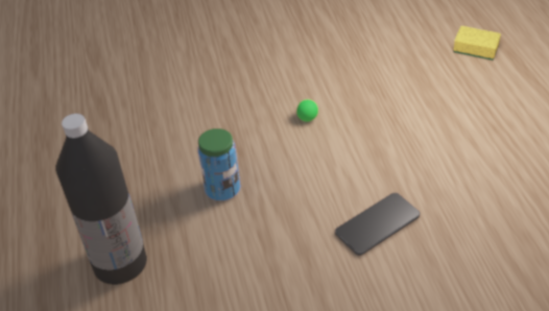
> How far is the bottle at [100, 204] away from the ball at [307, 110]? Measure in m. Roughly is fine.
0.5 m
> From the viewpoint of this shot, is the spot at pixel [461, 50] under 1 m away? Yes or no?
no
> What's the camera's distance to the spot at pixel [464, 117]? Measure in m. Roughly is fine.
1.4 m
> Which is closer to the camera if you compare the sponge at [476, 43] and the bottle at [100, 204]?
the bottle
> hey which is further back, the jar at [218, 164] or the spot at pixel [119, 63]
the spot at pixel [119, 63]
